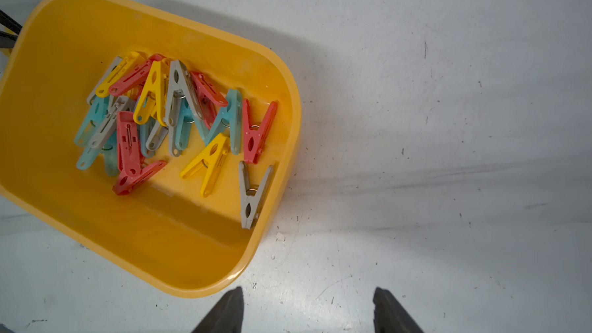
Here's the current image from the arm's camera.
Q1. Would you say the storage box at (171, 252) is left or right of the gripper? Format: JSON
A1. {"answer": "left"}

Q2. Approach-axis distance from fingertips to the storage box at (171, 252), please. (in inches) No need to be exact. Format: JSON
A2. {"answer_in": 3}

